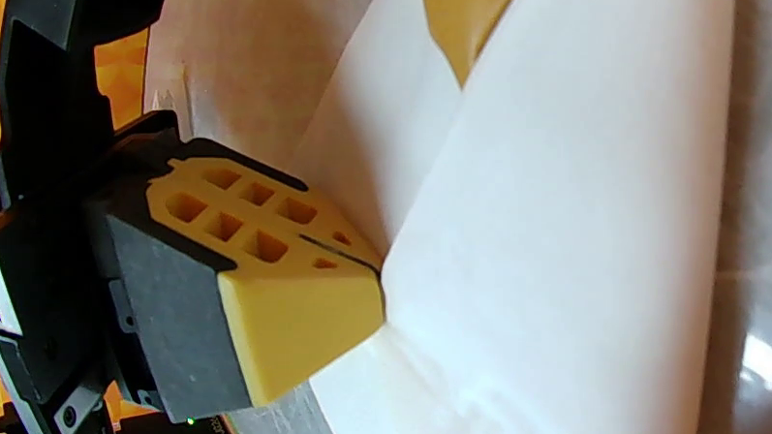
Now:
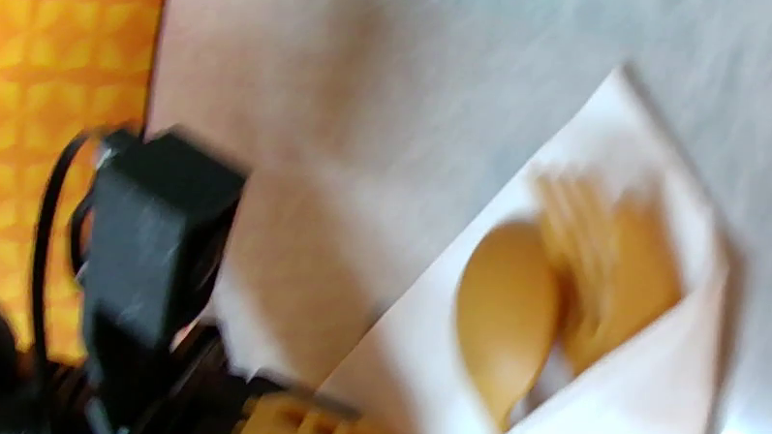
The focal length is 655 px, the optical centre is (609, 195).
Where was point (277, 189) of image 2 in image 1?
out of view
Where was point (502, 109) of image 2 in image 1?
out of view
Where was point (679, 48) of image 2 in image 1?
out of view
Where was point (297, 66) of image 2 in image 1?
out of view
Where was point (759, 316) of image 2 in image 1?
out of view
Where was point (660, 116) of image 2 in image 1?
out of view
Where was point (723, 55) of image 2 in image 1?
out of view
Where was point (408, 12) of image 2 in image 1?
out of view
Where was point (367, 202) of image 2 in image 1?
out of view
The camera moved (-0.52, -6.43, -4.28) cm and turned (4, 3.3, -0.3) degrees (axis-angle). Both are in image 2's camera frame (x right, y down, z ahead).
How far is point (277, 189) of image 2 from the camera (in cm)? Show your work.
In image 1: out of view, so can't triangulate
Depth ≈ 24.8 cm
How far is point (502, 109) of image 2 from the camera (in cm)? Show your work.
In image 1: out of view, so can't triangulate
Depth ≈ 16.2 cm
